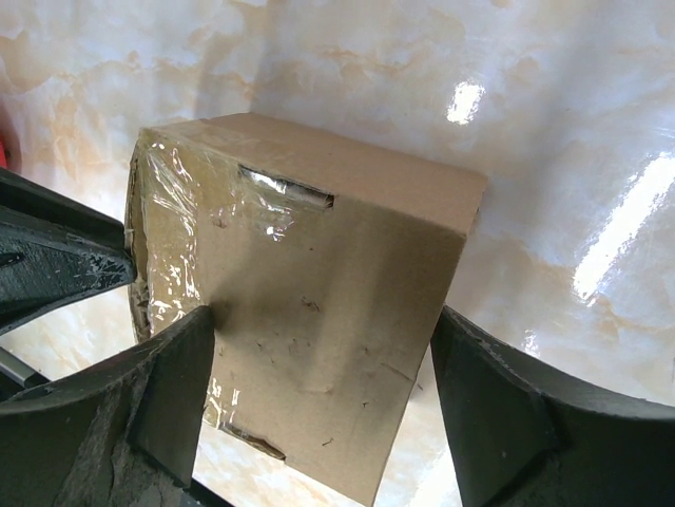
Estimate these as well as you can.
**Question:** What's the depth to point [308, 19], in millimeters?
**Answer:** It's roughly 152 mm from the lens.

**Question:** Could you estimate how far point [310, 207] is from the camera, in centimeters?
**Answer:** Looks like 11.0 cm.

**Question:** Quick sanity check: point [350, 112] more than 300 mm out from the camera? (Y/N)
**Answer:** N

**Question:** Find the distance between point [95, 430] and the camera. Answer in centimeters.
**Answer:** About 6.9 cm.

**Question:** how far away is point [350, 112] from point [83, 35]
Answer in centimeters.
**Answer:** Just about 13.9 cm.

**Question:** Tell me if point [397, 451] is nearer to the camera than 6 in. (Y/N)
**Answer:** N

